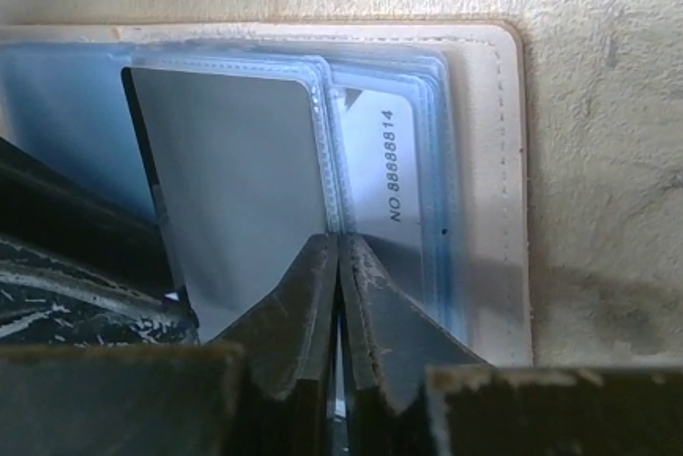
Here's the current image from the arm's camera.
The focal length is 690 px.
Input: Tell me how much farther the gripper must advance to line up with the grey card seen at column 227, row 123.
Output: roughly 0.028 m
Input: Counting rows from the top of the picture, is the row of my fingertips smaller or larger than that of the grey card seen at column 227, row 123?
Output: larger
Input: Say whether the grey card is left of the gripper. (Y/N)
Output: Y
